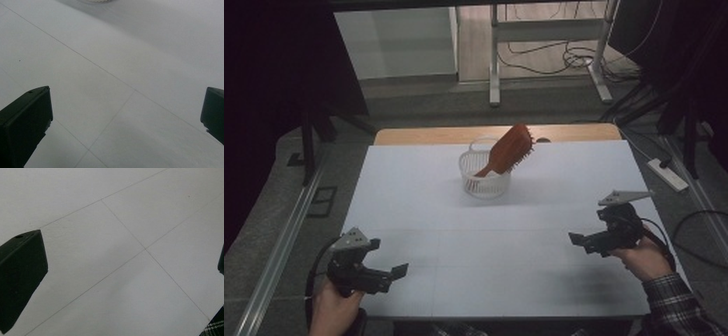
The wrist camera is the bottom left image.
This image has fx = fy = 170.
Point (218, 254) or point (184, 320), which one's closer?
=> Point (184, 320)
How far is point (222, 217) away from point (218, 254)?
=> 7.3 cm
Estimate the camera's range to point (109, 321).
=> 16.8 cm
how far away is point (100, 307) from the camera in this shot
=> 17.3 cm
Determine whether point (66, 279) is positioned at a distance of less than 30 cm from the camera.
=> Yes
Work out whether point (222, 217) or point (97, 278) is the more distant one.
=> Point (222, 217)
